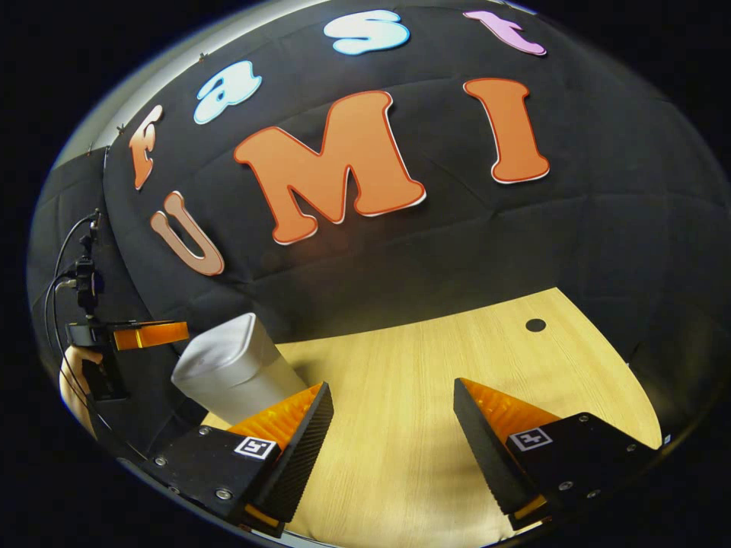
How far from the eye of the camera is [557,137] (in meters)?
0.354

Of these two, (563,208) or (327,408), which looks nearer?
(327,408)

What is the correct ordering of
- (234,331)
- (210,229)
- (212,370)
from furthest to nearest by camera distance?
(210,229), (234,331), (212,370)

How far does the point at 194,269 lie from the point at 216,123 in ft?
1.588

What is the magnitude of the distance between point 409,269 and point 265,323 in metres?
0.496

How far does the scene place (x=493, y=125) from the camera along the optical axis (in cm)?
37.8

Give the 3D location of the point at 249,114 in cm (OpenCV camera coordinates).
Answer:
(-28.1, -42.4, 41.3)

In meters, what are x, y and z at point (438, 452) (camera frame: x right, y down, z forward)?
(0.120, 0.355, 0.309)

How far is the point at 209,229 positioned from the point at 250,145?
0.281 meters

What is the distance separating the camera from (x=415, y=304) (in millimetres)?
648

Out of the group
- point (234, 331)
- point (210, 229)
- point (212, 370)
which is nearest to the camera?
point (212, 370)

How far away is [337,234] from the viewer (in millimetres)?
558

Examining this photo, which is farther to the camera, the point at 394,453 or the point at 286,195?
the point at 286,195

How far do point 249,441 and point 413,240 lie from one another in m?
0.533

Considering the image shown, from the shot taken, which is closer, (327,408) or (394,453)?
(327,408)

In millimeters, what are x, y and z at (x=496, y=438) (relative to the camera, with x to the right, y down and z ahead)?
(52, 76, 68)

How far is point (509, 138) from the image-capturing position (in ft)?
1.271

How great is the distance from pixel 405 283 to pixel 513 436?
55.9 centimetres

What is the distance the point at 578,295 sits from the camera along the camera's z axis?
577 millimetres

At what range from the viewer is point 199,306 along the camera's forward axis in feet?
2.370

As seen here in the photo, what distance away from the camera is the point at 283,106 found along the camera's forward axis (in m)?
0.403

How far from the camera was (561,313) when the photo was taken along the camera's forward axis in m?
0.490

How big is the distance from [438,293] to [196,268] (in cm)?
71.5
